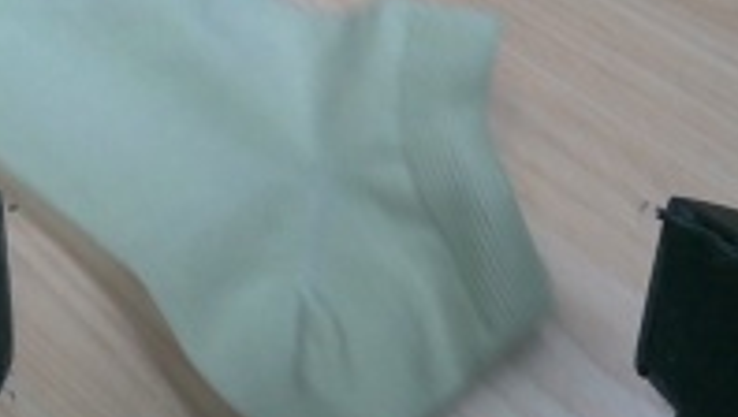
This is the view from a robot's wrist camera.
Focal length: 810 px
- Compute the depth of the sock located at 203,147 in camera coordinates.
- ~6.8 inches.
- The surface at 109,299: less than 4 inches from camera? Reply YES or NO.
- NO.
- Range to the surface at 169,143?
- ~6.7 inches.
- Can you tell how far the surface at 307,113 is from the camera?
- ~7.0 inches.
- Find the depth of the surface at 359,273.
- ~6.6 inches.
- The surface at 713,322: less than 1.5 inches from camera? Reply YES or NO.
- NO.
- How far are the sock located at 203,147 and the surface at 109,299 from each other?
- ~1.5 inches.
